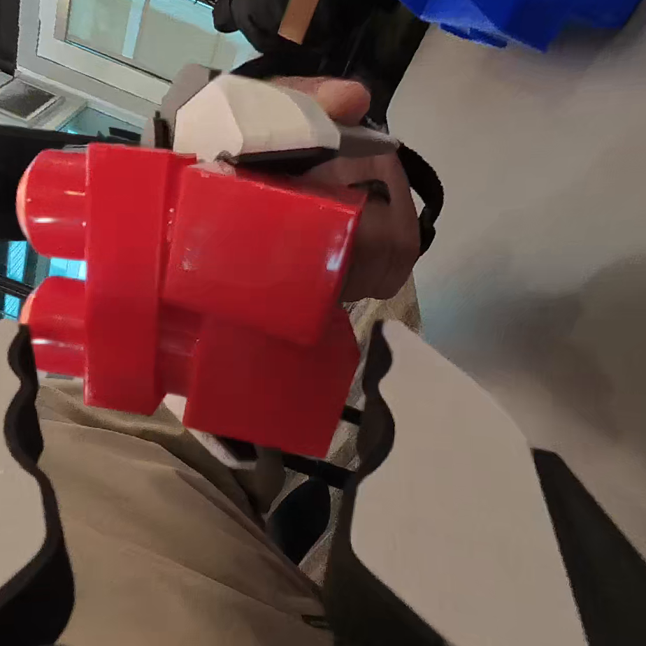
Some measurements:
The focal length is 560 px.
Judging by depth only, is the surface at (356, 152) nearer to the viewer than the surface at (492, 180)? (yes/no)
Yes.
Straight-line distance, the surface at (492, 180) to the surface at (356, 152) in cm? Tell me briefly.
About 20.2 centimetres apart.
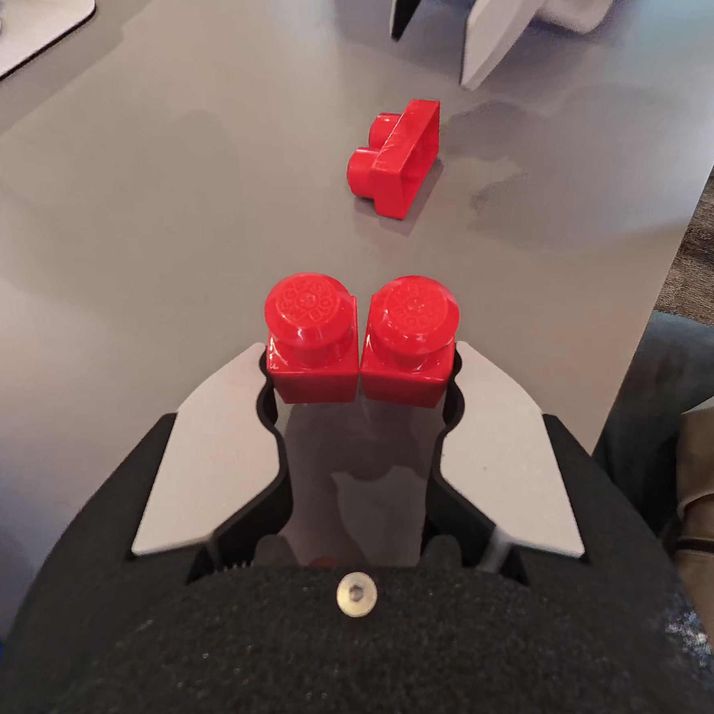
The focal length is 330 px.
Judging by depth only, is the surface at (575, 361) nearer to the viewer than the surface at (373, 56)? (yes/no)
Yes.
Straight-line distance, the surface at (145, 418) to the surface at (106, 37) in cm? Tell me briefly.
About 37.8 centimetres apart.
